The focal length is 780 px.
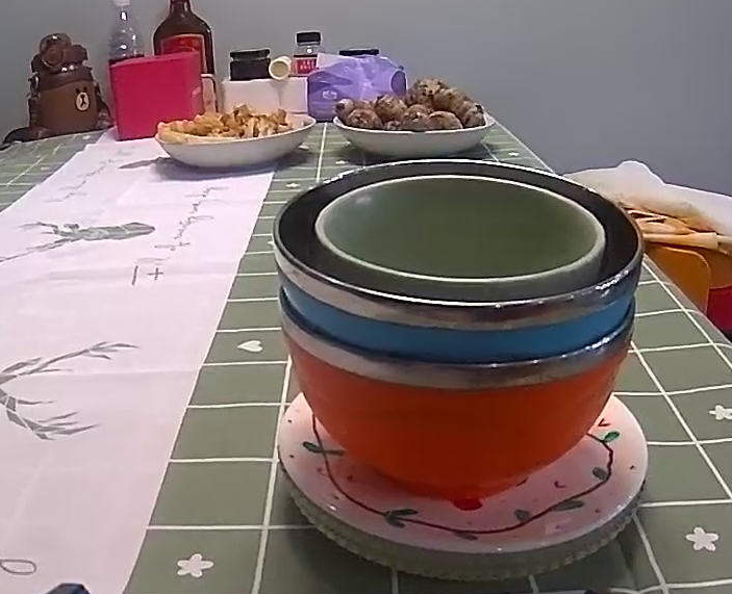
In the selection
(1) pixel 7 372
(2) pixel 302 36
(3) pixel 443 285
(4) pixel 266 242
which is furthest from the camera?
(2) pixel 302 36

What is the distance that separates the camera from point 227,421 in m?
0.369

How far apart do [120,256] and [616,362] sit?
463mm

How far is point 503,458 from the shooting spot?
0.808 ft

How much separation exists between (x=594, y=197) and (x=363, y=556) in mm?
159

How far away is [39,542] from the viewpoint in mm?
284

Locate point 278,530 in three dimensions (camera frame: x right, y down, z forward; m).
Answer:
(-0.034, 0.090, 0.293)

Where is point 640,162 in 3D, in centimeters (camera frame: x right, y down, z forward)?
(47.2, -24.2, 128.4)

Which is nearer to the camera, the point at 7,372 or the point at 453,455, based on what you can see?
the point at 453,455

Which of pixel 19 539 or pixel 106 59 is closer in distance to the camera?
pixel 19 539

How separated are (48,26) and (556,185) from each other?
1.221 meters

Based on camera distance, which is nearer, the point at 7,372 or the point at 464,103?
the point at 7,372

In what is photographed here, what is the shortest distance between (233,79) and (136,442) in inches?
38.50

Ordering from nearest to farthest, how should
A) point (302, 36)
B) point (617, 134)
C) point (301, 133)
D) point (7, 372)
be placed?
point (7, 372)
point (301, 133)
point (302, 36)
point (617, 134)

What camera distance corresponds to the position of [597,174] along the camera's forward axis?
1277 millimetres

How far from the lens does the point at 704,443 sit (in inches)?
13.31

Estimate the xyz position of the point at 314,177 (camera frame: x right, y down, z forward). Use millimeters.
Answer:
(-53, -128, 824)

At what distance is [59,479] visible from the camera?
32.6 centimetres

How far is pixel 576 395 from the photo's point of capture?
0.784 ft

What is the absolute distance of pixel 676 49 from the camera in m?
1.320

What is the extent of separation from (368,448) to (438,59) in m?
1.164

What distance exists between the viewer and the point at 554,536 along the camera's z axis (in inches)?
9.91

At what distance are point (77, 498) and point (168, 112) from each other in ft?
2.855
